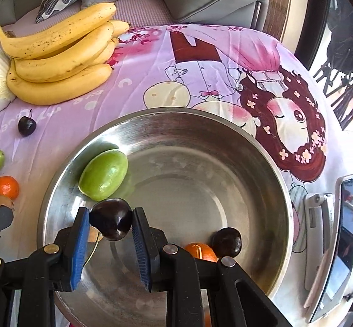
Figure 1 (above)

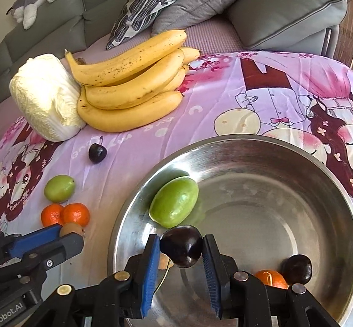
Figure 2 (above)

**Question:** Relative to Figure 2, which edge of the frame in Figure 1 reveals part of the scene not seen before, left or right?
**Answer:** Right.

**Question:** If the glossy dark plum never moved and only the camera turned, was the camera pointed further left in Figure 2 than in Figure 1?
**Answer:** Yes.

